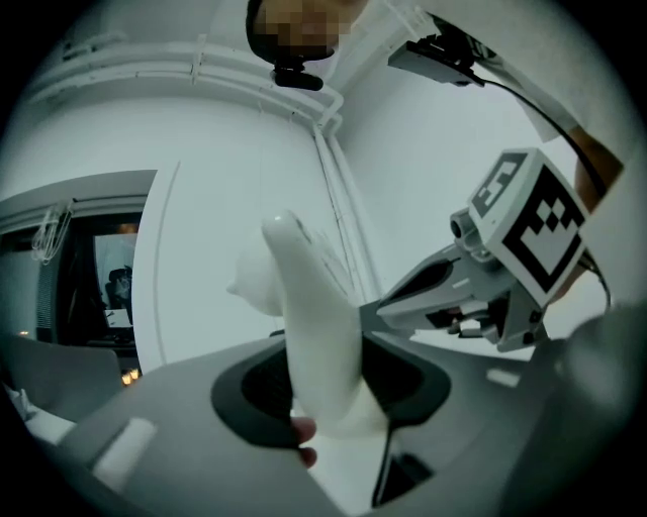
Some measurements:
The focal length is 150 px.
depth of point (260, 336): 20.7 inches
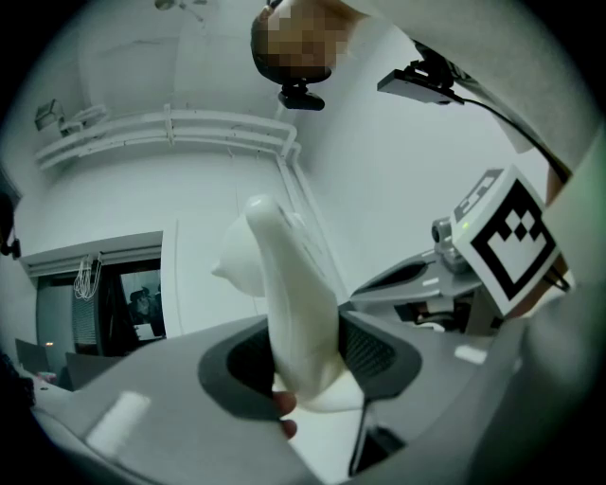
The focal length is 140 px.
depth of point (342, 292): 42.5 inches
